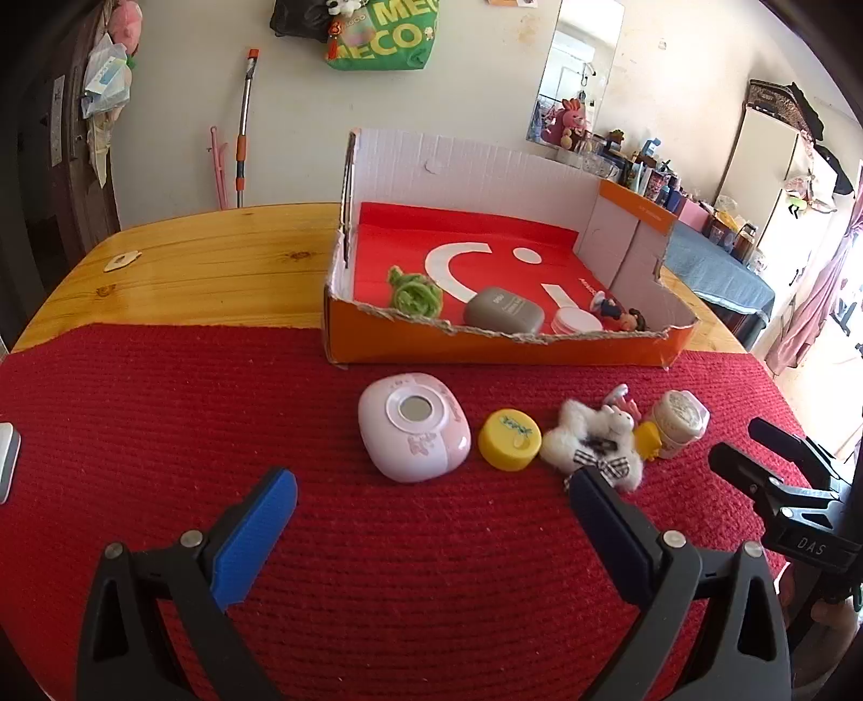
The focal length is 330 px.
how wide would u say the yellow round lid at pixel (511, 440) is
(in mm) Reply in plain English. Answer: The physical width of the yellow round lid at pixel (511, 440) comes out to 30 mm.
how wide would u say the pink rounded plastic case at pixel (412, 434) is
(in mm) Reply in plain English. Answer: The physical width of the pink rounded plastic case at pixel (412, 434) comes out to 45 mm.
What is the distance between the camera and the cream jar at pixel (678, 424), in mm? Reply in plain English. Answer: The estimated depth of the cream jar at pixel (678, 424) from the camera is 155 mm.
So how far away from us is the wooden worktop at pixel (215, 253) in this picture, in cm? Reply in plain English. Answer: Along the camera's viewing axis, the wooden worktop at pixel (215, 253) is 26.8 cm out.
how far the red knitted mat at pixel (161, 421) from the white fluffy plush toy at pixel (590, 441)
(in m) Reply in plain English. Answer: The 3D distance between the red knitted mat at pixel (161, 421) and the white fluffy plush toy at pixel (590, 441) comes to 0.232 m.
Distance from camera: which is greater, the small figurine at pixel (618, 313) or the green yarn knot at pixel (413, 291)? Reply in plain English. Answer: Between the small figurine at pixel (618, 313) and the green yarn knot at pixel (413, 291), the object deeper in the scene is the small figurine.
